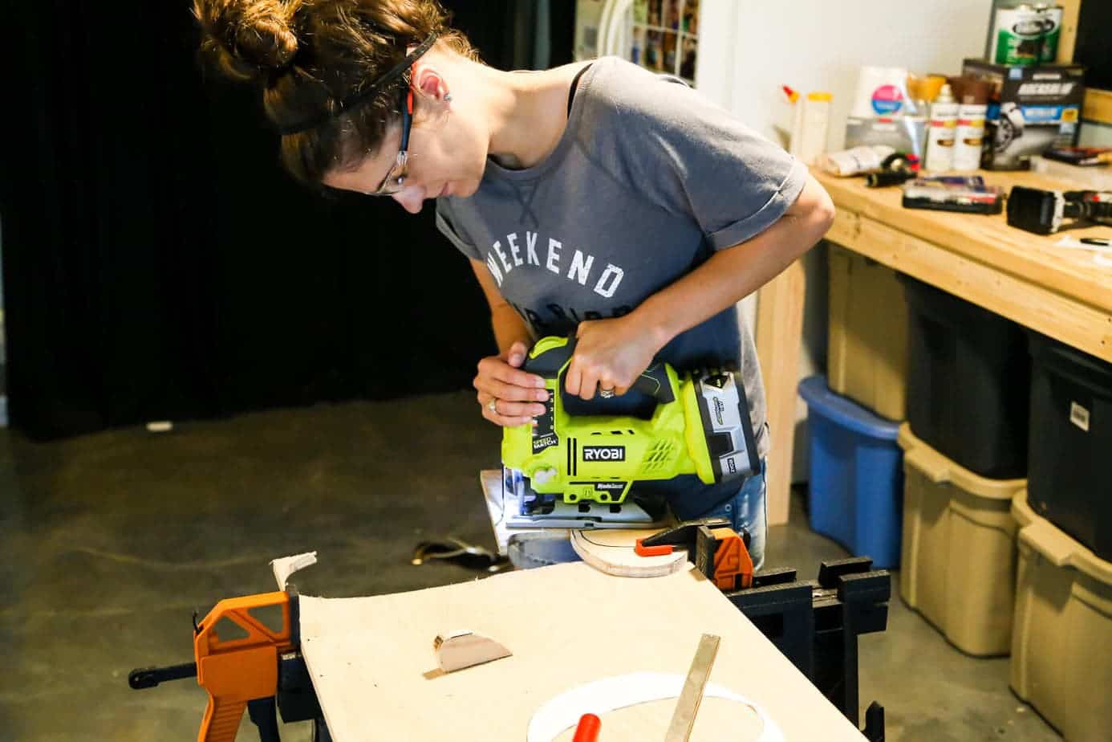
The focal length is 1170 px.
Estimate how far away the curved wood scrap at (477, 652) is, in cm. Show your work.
Endpoints: (437, 667), (511, 652)
Real size ≈ 7.0 cm
Size in pixels = √((511 − 437)² + (667 − 652)²) = 76 px
Distance = focal length × real size ÷ size in pixels = 1170 × 7.0 ÷ 76 = 107.8 cm
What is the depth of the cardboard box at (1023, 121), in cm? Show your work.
Endpoints: (961, 72), (1083, 72)
Real size ≈ 27.2 cm
Size in pixels = 1083 − 961 = 122 px
Distance = focal length × real size ÷ size in pixels = 1170 × 27.2 ÷ 122 = 260.9 cm
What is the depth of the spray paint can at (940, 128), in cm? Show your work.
Endpoints: (944, 83), (936, 173)
Real size ≈ 20.5 cm
Size in pixels = √((944 − 936)² + (173 − 83)²) = 90 px
Distance = focal length × real size ÷ size in pixels = 1170 × 20.5 ÷ 90 = 266.5 cm
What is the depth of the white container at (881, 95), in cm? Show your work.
Endpoints: (853, 99), (910, 99)
Real size ≈ 13.3 cm
Size in pixels = 910 − 853 = 57 px
Distance = focal length × real size ÷ size in pixels = 1170 × 13.3 ÷ 57 = 273.0 cm
